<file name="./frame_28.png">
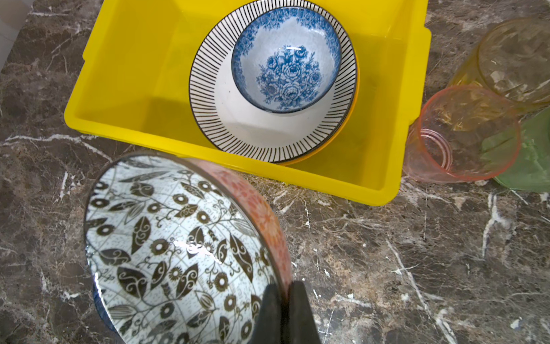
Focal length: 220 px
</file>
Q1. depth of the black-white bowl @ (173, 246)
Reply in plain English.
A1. 15.5 cm, roughly.

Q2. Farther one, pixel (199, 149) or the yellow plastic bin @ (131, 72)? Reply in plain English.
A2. The yellow plastic bin @ (131, 72), by depth.

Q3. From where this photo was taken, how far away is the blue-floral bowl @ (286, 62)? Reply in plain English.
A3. 28.1 cm.

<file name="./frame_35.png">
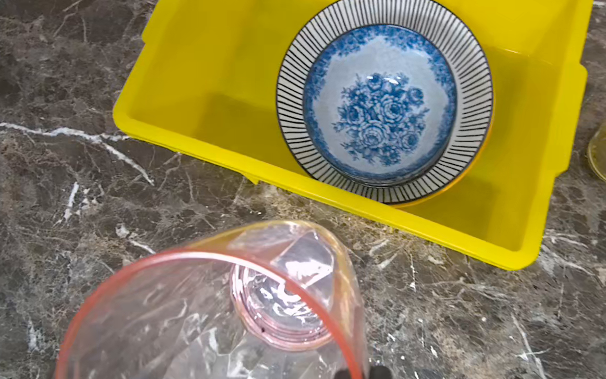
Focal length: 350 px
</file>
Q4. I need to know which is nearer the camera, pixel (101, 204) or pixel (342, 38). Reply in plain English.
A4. Looks like pixel (342, 38).

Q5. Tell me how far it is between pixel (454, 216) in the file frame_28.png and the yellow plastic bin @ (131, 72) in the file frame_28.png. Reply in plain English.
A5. Just about 45.5 cm.

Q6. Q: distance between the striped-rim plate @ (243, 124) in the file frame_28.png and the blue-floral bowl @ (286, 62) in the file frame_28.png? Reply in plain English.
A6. Around 9.1 cm, point to point.

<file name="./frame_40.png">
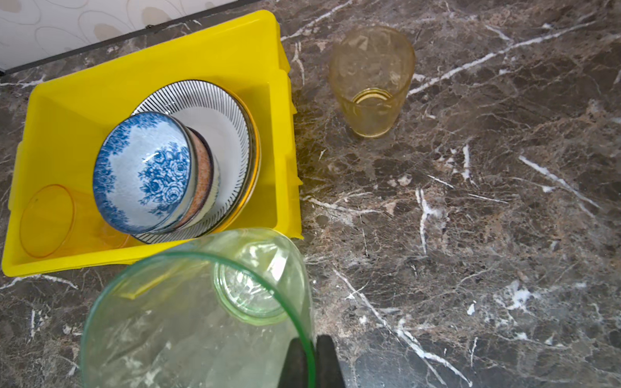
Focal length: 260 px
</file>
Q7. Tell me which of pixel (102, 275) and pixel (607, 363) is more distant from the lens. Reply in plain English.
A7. Pixel (102, 275).

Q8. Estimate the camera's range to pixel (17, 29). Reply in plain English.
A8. Close to 51.4 cm.

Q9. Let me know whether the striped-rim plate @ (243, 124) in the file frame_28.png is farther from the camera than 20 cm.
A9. Yes.

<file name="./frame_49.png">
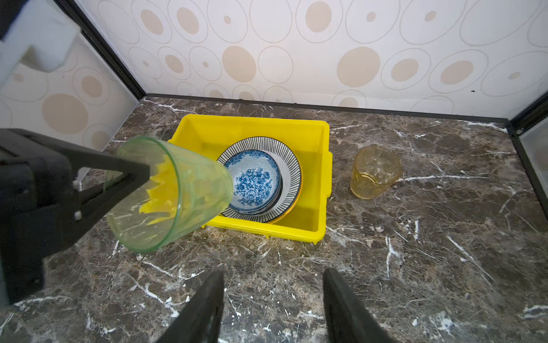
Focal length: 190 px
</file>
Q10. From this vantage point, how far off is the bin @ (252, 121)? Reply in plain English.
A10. 45.8 cm.

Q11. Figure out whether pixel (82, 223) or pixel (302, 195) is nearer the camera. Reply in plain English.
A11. Pixel (82, 223), by the look of it.

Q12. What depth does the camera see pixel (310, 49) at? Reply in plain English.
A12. Close to 49.9 cm.

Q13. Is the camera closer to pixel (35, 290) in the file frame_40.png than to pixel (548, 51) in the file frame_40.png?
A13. No.

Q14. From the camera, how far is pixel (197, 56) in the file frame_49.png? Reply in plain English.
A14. Estimated at 58.6 cm.

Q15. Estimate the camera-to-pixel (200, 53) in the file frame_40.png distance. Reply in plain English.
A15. It's 32.8 cm away.

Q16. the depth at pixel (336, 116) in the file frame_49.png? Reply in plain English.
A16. About 56.1 cm.

